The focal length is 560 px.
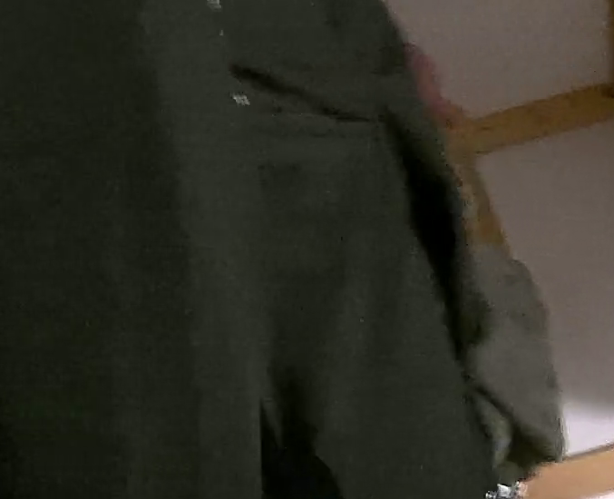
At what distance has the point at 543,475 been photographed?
1.17 m

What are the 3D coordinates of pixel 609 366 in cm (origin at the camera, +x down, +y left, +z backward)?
(28.1, -83.4, -128.8)

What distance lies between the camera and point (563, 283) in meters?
1.46

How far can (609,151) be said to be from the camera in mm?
1648

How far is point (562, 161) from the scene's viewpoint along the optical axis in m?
1.70

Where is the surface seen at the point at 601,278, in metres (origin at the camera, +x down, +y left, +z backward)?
(0.064, -0.868, -1.426)

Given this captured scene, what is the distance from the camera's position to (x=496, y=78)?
1.68 metres

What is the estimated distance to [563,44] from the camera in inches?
61.58

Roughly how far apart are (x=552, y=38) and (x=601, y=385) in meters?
1.03

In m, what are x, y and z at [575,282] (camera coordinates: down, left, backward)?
(0.078, -0.786, -1.449)

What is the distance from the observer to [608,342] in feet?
4.35

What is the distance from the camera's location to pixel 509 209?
1.66m

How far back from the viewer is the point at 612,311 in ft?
4.47

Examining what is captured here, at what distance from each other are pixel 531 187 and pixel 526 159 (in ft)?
0.41
